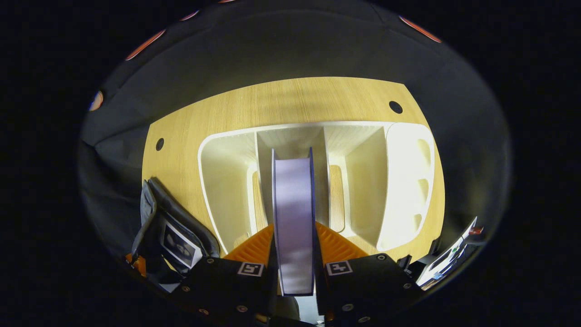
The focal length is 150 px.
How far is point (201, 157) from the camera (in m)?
0.157
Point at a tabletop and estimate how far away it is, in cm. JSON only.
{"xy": [290, 100], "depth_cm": 35.0}
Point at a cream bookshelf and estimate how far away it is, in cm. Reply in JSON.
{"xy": [404, 181], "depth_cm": 15.1}
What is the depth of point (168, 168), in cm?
35.1
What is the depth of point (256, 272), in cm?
5.9
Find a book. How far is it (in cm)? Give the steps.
Pixel: (294, 213)
Edges: (273, 223), (315, 221)
Size in the image = √((315 − 273)² + (223 − 221)²) = 42 px
Physical size ≈ 3.7 cm
Distance = focal length × physical size ÷ size in the image = 150 × 3.7 ÷ 42 = 13.2 cm
